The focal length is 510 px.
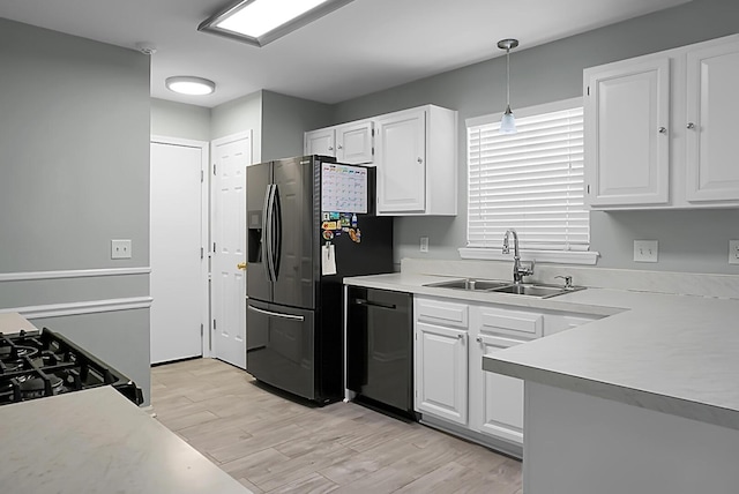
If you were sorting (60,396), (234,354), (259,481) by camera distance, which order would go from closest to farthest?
(60,396), (259,481), (234,354)

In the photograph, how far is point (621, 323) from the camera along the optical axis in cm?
187

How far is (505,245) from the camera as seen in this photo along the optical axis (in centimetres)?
323

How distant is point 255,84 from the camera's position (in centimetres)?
420

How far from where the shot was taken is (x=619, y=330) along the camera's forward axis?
68.3 inches

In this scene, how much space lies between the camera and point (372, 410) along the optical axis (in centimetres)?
355

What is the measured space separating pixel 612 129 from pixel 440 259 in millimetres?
1605

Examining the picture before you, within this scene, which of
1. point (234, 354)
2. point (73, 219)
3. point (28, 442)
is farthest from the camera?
point (234, 354)

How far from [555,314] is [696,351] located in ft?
3.64

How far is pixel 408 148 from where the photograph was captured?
3682 mm

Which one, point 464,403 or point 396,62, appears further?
point 396,62

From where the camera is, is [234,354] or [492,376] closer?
[492,376]

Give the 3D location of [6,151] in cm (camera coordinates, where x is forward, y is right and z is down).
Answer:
(292, -208, -55)

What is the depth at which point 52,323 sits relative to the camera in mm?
3062

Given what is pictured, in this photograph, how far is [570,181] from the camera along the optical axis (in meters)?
3.16

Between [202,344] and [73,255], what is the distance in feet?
6.75

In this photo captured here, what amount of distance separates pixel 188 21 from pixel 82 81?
82 centimetres

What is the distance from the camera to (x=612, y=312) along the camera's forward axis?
7.51 feet

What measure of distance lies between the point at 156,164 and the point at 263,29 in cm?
216

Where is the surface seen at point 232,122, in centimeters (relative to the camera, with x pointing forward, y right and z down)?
(469, -126, -114)

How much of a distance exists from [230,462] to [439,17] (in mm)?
2698

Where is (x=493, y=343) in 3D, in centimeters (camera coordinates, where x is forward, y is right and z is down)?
(281, 68, 53)

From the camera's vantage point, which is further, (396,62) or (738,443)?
(396,62)
